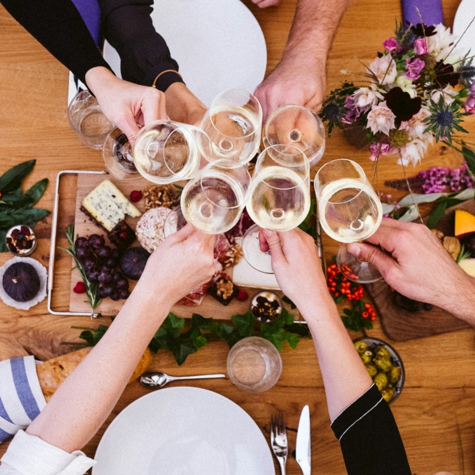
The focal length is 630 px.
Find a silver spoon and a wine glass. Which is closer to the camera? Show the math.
Silver spoon: pixel (167, 379), depth: about 94.9 cm
Wine glass: pixel (275, 199), depth: about 82.9 cm
Comparison: 82.9 < 94.9
Closer: wine glass
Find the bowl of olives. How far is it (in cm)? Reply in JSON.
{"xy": [382, 366], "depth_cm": 92.7}
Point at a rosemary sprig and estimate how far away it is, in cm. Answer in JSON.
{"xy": [79, 265], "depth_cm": 95.9}
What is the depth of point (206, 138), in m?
0.841
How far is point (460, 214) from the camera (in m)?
0.986
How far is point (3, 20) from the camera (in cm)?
101.6
